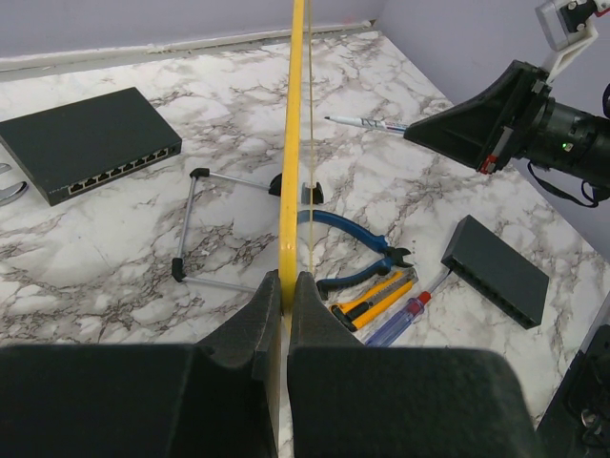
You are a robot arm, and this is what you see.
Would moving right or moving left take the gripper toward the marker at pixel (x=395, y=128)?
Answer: Right
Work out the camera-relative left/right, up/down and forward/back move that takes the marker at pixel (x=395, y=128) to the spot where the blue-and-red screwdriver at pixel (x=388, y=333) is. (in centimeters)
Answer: Left: 0.2 centimetres, down: 22.8 centimetres, forward: 2.6 centimetres
